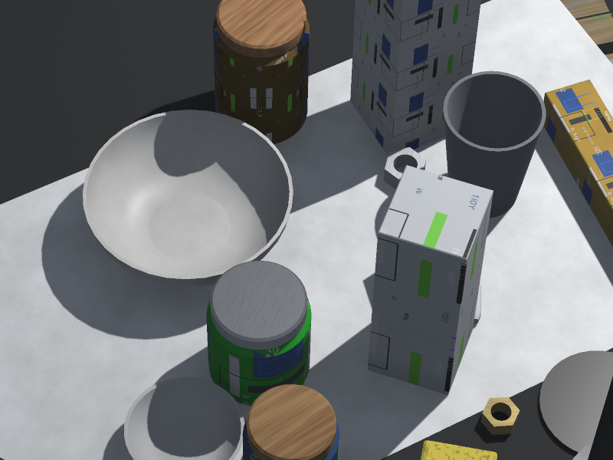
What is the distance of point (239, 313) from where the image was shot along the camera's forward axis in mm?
1590

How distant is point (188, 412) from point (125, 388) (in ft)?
0.188

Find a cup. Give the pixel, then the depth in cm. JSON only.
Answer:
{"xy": [493, 124], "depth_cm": 175.9}

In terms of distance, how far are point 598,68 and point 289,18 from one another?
31.0 cm

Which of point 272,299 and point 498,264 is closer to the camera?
point 272,299

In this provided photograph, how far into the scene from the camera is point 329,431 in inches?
60.29

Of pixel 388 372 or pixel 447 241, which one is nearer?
pixel 447 241

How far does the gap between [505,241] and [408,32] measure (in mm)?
204

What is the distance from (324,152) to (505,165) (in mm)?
183

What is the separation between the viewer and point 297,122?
5.895 ft

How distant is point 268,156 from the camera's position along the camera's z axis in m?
1.748

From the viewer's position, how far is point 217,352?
5.293 feet

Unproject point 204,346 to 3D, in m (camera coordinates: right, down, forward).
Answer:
(-0.082, 0.094, 1.687)

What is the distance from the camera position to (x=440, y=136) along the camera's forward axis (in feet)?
5.938

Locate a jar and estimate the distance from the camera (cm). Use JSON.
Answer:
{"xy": [258, 330], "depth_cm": 158.2}

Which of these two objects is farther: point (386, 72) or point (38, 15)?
point (38, 15)

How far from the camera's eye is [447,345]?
5.274 feet

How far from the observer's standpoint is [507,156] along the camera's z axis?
167.8 centimetres

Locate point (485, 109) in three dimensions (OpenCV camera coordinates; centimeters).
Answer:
(14.8, -10.0, 174.6)
